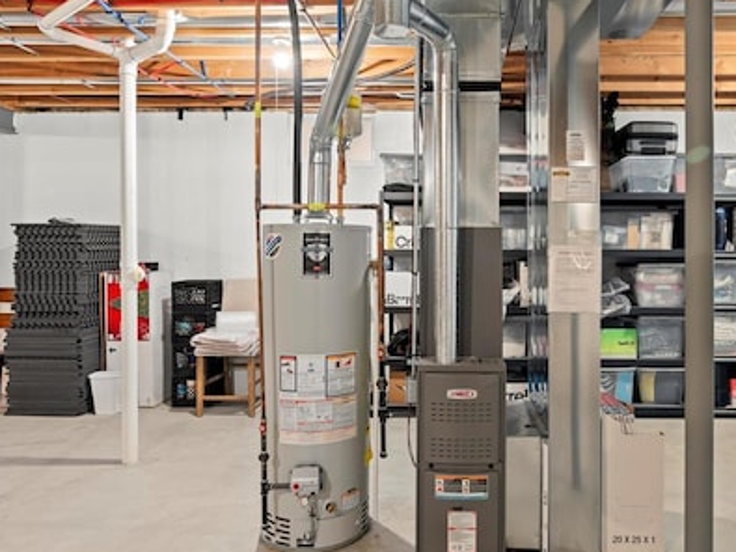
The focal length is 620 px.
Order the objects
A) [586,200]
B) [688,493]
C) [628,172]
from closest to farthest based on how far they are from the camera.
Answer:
[688,493] < [586,200] < [628,172]

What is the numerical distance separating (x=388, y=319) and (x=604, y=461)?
3.03m

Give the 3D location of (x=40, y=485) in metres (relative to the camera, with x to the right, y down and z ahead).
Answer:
(-1.79, 1.16, 3.65)

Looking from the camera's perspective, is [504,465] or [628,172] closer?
[504,465]

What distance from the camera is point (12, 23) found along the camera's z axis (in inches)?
147

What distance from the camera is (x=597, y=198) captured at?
2.45 metres

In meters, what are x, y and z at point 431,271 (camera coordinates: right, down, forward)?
(0.31, -0.02, 2.91)

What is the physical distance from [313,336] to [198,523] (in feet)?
3.78

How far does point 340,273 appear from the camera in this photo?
8.99 ft

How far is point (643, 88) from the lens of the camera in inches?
191

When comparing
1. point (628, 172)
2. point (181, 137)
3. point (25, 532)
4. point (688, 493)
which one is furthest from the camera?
point (181, 137)

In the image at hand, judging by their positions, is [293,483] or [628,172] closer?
[293,483]

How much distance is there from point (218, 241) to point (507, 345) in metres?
2.87

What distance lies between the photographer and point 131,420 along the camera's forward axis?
13.0ft

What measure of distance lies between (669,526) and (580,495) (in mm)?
727

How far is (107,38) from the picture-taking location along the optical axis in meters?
4.35

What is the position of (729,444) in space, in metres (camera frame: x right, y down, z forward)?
(2.53, 1.18, 4.04)

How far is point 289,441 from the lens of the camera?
270cm

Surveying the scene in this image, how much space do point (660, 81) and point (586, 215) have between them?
2.92m

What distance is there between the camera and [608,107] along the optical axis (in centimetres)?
499

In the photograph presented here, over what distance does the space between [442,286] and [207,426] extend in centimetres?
299

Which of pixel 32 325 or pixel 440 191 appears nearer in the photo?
pixel 440 191

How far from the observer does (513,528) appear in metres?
2.57
